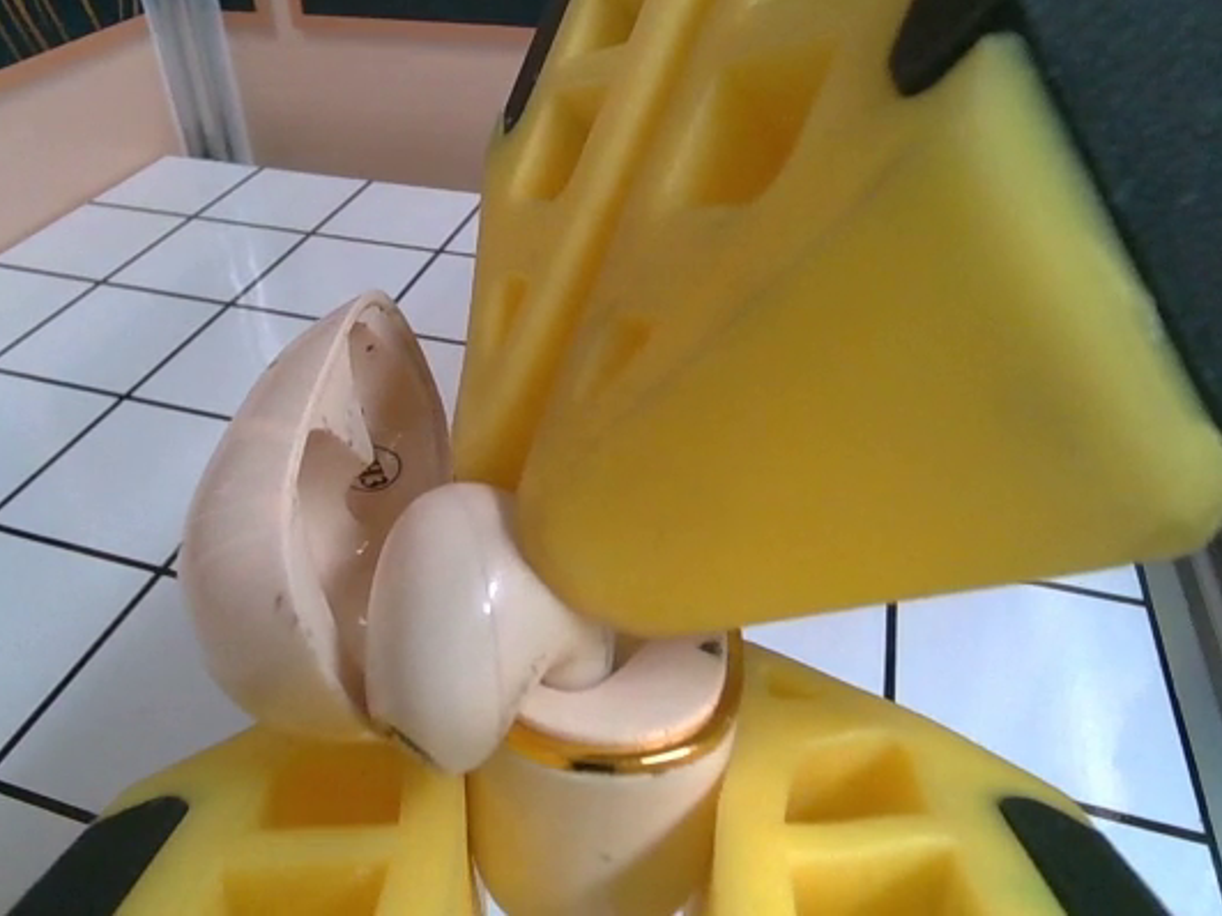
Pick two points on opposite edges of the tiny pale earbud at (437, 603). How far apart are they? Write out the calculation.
Physical span ≈ 1.4 cm
Endpoints: (390, 538), (516, 711)
Span in pixels = √((516 - 390)² + (711 - 538)²) = 214 px
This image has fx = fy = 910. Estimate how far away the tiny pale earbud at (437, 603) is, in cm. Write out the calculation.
Depth = focal length × physical span / span in pixels = 910 × 1.4 / 214 = 6.0 cm
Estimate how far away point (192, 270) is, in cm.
60.7
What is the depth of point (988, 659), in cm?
34.7
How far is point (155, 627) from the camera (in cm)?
36.7
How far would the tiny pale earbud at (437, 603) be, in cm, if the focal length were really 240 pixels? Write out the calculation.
Depth = focal length × physical span / span in pixels = 240 × 1.4 / 214 = 1.6 cm
